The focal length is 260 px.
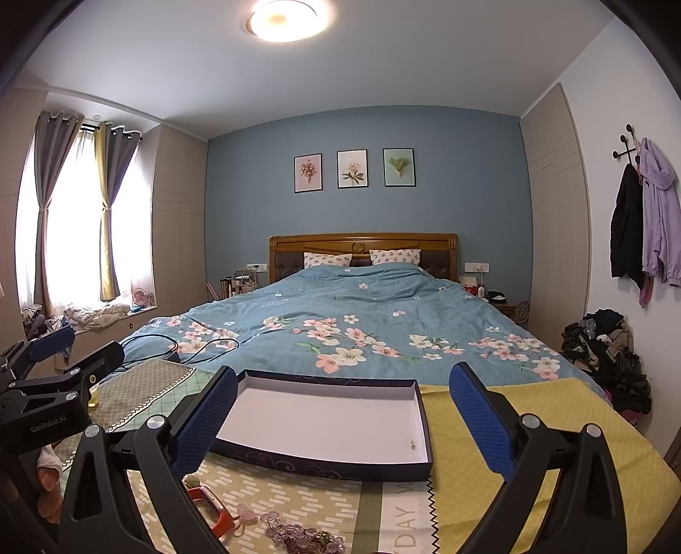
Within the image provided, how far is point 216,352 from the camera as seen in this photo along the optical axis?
2.706 feet

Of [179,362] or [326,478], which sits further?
[179,362]

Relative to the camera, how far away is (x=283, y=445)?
287mm

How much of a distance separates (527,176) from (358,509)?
9.565ft

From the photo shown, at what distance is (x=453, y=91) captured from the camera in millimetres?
1694

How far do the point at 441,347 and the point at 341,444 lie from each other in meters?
0.631

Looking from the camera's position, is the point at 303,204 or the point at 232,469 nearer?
the point at 232,469

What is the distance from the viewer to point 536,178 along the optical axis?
1.804 m

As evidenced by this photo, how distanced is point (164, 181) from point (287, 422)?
2.768 meters

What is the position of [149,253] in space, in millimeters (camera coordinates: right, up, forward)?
(-1871, 402, 2014)

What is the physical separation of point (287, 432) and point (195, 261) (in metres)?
2.892

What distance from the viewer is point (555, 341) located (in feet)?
5.398

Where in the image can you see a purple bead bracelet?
(297,533)

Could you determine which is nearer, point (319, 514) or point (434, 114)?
point (319, 514)

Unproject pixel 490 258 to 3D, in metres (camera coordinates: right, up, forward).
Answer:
(1.420, 0.355, 2.199)

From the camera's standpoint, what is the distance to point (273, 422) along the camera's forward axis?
33.3 centimetres

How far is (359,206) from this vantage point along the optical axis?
7.803 ft

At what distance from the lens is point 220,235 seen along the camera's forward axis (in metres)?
2.734
